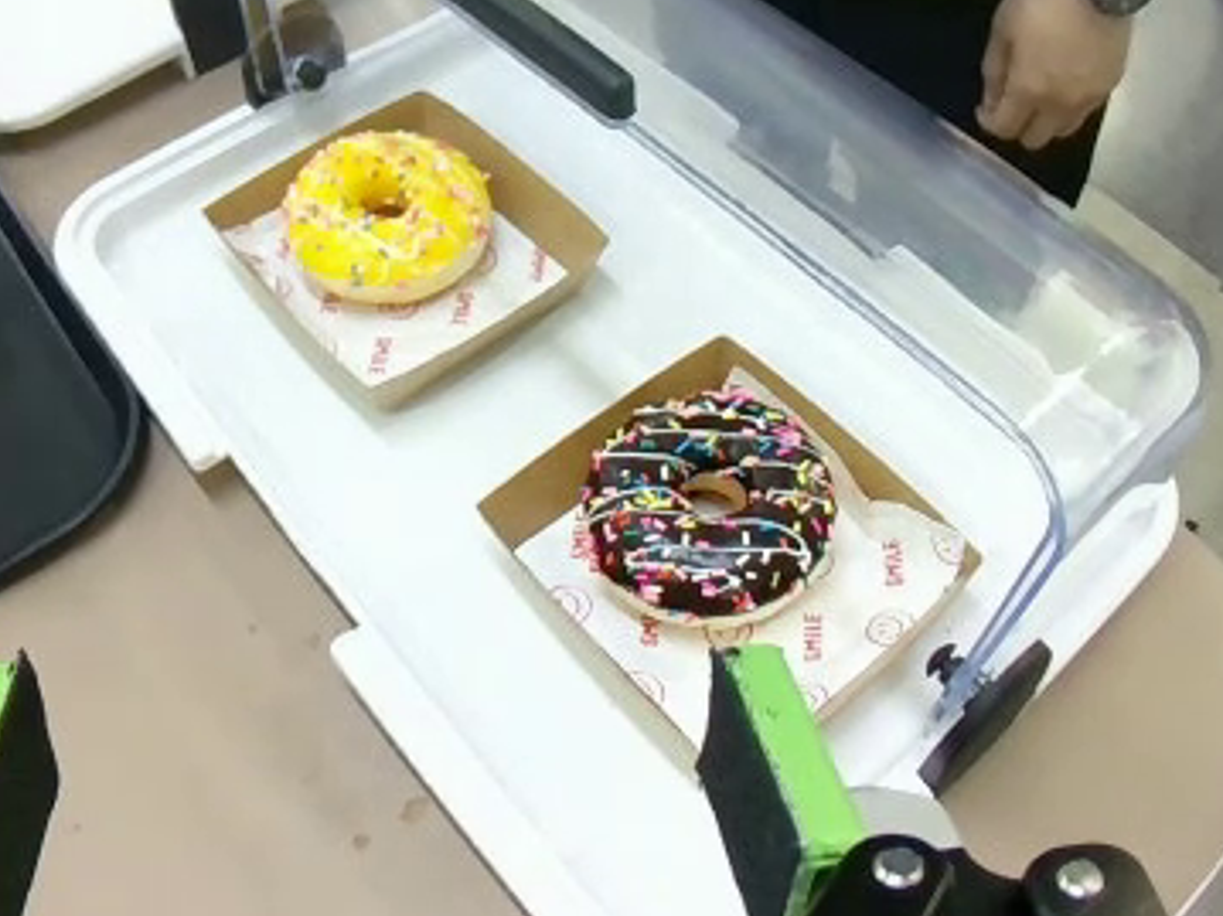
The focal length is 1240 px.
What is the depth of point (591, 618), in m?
0.447
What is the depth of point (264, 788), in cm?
44.5
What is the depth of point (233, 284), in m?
0.620
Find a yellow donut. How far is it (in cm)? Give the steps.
Position in the image: (390, 212)
Edges: (287, 217), (488, 217)
Size in the image = 488 - 287 = 201 px
Real size ~ 9.2 cm
Distance = focal length * real size / size in the image = 1240 * 9.2 / 201 = 56.8 cm
